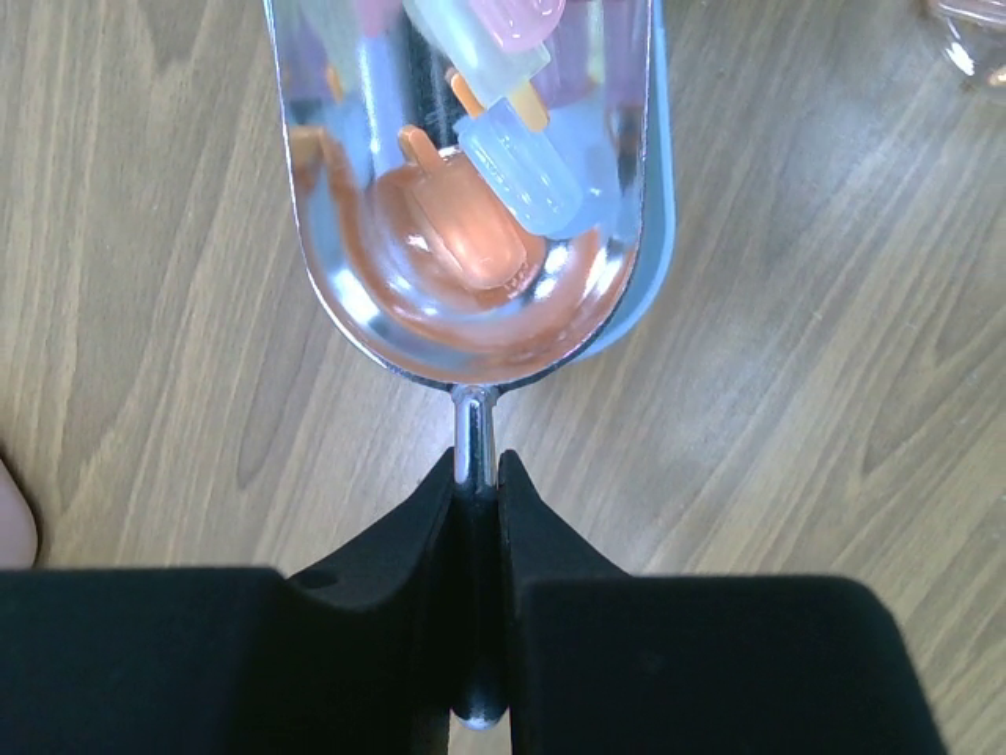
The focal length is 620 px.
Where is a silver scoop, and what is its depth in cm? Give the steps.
Pixel: (365, 66)
Edge pixels: (304, 250), (637, 250)
Apparent size = 637 - 304 = 333 px
Physical size ~ 5.6 cm
Distance from the camera = focal length * physical size / apparent size = 620 * 5.6 / 333 = 10.4 cm
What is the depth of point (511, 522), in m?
0.097
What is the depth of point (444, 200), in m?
0.104
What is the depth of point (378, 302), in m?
0.107
